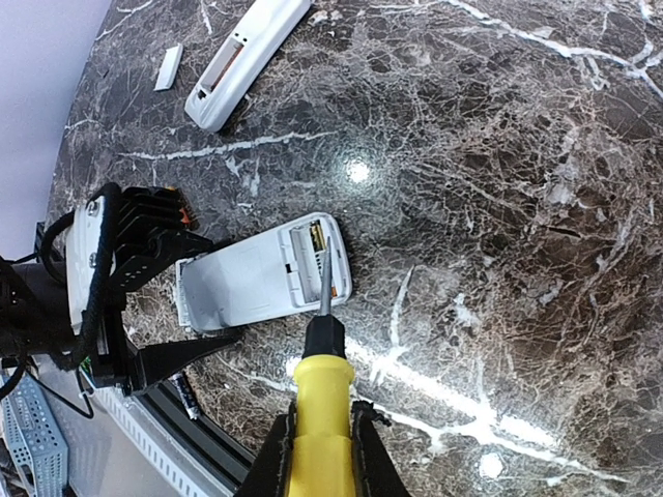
point [218, 221] depth from viewpoint = 0.262 m
Distance (point [218, 221], point [476, 388]) = 0.210 m
point [259, 318] z distance from camera = 0.217 m
point [179, 197] or point [476, 388] in front = point [476, 388]
sensor-to-point [402, 91] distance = 0.192 m
